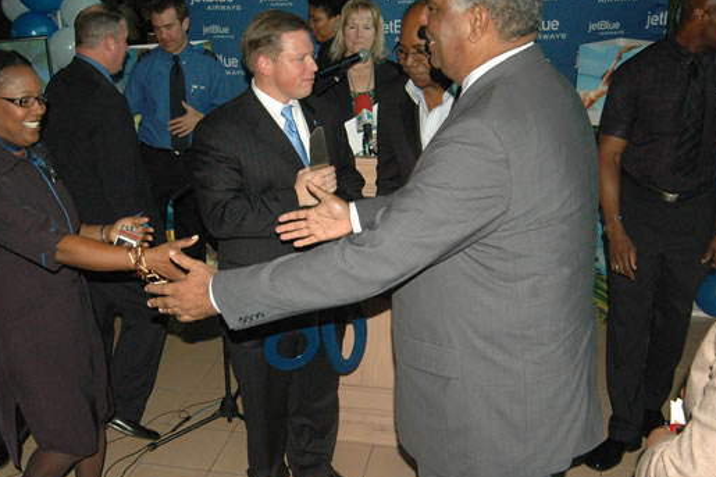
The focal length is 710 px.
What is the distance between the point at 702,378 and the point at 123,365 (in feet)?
9.91

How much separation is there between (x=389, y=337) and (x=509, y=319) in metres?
1.64

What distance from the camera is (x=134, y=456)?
11.3ft

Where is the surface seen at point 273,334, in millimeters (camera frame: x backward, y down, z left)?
(-2786, 383, 339)

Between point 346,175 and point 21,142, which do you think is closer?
point 21,142

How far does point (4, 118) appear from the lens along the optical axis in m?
2.34

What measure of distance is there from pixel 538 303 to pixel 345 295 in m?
0.47

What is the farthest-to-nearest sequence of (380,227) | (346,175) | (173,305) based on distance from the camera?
(346,175)
(173,305)
(380,227)

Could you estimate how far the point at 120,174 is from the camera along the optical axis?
3.44 meters

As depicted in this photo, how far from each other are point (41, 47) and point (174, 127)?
136cm

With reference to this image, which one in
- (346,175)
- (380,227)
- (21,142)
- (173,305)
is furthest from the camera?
(346,175)

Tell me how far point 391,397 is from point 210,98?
8.96 feet

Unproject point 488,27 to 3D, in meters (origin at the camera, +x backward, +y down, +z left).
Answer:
(-1.74, -0.50, -0.31)

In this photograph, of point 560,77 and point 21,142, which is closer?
point 560,77

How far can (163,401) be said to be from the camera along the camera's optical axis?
398cm

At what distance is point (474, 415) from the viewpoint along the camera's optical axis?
5.94 feet

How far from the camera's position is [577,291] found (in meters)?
1.82

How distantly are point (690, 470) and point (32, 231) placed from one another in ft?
6.42

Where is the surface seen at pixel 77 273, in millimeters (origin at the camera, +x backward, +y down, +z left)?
(-2514, 126, 1020)

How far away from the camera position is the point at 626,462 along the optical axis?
11.0 ft

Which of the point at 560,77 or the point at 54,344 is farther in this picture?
the point at 54,344

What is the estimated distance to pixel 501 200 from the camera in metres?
1.62

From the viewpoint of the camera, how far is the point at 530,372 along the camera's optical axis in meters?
1.78
